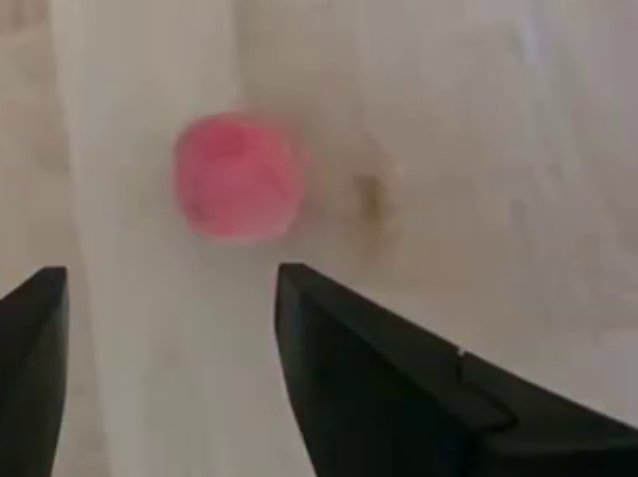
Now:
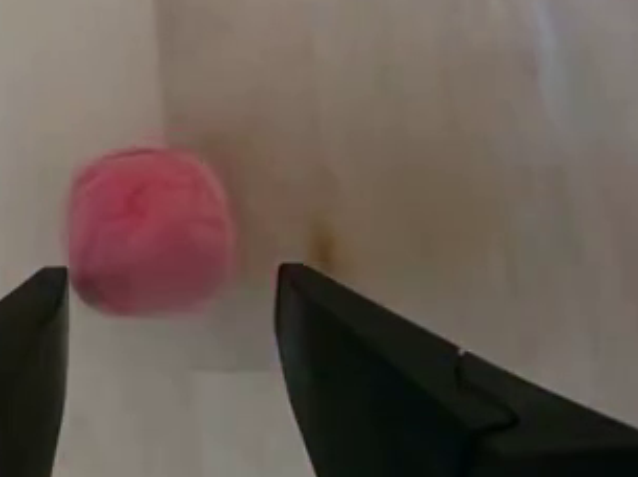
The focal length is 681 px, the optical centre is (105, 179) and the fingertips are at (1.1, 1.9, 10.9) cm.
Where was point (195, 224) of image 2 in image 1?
[269, 172]
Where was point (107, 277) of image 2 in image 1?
[203, 219]
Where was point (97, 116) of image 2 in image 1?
[188, 98]
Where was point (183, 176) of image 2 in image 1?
[258, 135]
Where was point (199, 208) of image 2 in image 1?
[272, 159]
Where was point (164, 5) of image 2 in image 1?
[240, 12]
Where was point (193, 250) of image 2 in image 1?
[268, 193]
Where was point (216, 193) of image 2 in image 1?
[284, 148]
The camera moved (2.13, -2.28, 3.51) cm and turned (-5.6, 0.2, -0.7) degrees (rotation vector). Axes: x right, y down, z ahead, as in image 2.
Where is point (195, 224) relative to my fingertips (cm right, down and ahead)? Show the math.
Match in image 1: (269, 172)
Lens distortion: small
With the camera's turn undone = (269, 172) rotated by (5.6, -0.2, 0.7) degrees = (268, 107)
Shift in y = 107 - 224 = -117 px
Pixels from centre = 107 - 179 = -72 px
Depth = (focal length * move down - pixels from centre * move ahead) / shift = (681 * (-2.28) - (-72) * 3.51) / (-117) = (-1552.68 - (-252.72)) / (-117) = -1299.96 / (-117) = 11.1 cm
Right of the camera = (x - centre x) * depth / focal length = (195 - 105) * 11.1 / 681 = 1.5 cm
Down from the camera = (y - centre y) * depth / focal length = (224 - 179) * 11.1 / 681 = 0.7 cm
Offset = (right, down, depth) - fingertips = (1.5, 0.7, 11.1) - (1.1, 1.9, 10.9) = (0.4, -1.2, 0.2) cm
Would closing now pinch that exact spot? maybe
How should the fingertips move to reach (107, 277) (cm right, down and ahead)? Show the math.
Match in image 1: (203, 219)
Lens distortion: small
With the camera's turn undone = (203, 219) rotated by (5.6, -0.2, 0.7) degrees = (200, 154)
Shift in y = 154 - 277 = -123 px
Pixels from centre = 154 - 179 = -25 px
Depth = (focal length * move down - pixels from centre * move ahead) / shift = (681 * (-2.28) - (-25) * 3.51) / (-123) = (-1552.68 - (-87.75)) / (-123) = -1464.93 / (-123) = 11.9 cm
Right of the camera = (x - centre x) * depth / focal length = (107 - 105) * 11.9 / 681 = 0.0 cm
Down from the camera = (y - centre y) * depth / focal length = (277 - 179) * 11.9 / 681 = 1.7 cm
Offset = (right, down, depth) - fingertips = (0.0, 1.7, 11.9) - (1.1, 1.9, 10.9) = (-1.1, -0.2, 1.0) cm
Would closing now pinch that exact spot? maybe
